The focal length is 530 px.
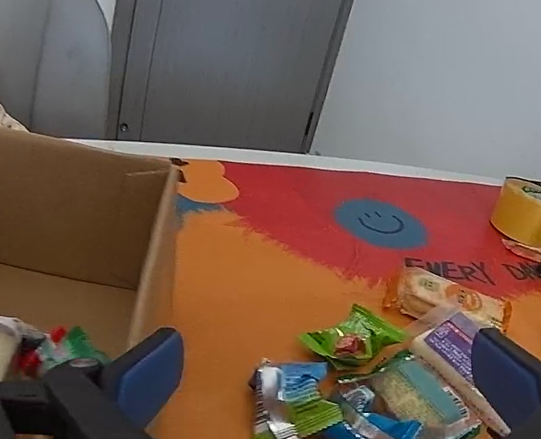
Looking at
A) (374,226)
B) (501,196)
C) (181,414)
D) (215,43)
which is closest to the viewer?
(181,414)

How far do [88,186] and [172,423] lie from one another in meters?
0.143

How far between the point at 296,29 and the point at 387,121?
0.587 meters

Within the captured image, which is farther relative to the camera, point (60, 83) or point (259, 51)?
point (259, 51)

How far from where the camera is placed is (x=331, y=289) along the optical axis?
0.396 meters

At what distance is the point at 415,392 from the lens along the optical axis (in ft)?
0.941

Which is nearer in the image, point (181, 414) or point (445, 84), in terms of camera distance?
point (181, 414)

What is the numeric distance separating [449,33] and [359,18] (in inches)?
23.53

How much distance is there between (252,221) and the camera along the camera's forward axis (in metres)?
0.458

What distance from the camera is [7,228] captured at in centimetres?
30.8

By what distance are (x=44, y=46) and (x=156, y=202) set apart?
2.305ft

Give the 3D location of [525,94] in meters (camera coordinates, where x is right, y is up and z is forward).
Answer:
(0.563, 0.280, 1.042)

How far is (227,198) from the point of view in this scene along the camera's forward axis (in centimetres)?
48.2

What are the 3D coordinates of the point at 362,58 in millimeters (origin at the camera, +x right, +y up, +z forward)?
(325, 581, 1809)

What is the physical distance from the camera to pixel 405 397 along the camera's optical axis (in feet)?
0.932

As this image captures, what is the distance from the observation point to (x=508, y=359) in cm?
11.5

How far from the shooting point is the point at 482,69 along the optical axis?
3.879ft

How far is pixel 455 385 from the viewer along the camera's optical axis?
30.9 centimetres

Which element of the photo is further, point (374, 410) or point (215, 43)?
point (215, 43)

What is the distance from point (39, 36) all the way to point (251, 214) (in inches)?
24.79

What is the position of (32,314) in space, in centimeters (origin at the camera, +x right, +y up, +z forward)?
(-14.7, -5.8, 29.4)

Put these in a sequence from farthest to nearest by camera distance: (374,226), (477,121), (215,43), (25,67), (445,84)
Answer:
(215,43), (445,84), (477,121), (25,67), (374,226)

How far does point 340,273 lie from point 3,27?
748mm
